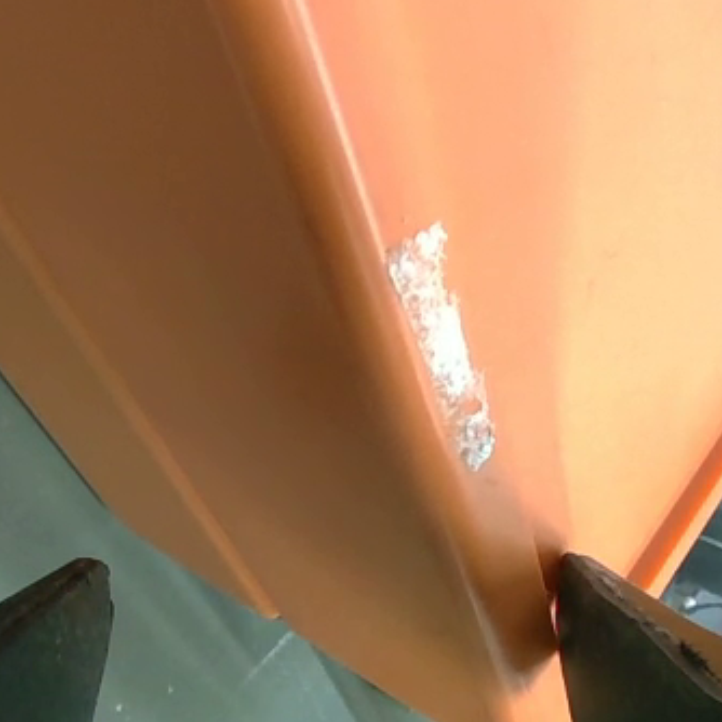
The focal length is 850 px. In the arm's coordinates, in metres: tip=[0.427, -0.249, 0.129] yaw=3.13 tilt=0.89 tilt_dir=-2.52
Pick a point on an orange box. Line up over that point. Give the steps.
Orange box: pixel (483, 273)
Going straight down, the gripper lands at: (325, 577)
Offset right in the image ≈ -0.013 m, ignoring height (the point only appears right of the landing spot because of the viewpoint)
Offset up in the image ≈ 0.059 m
Image right, in the arm's axes = (cos(yaw), sin(yaw)) = (cos(3.13), sin(3.13)) = (-1.000, 0.012)
Image up, in the arm's axes = (-sin(yaw), cos(yaw)) = (-0.012, -1.000)
Move = offset right × image right + offset up × image up = -0.013 × (-1.000, 0.012) + 0.059 × (-0.012, -1.000) = (0.012, -0.059) m
Goal = tip + move = (0.427, -0.249) + (0.012, -0.059) = (0.439, -0.308) m
Distance to move = √(0.012² + (-0.059)²) = 0.060 m
Lined up before the move (within 0.02 m)? 0.060 ≥ 0.02, so no
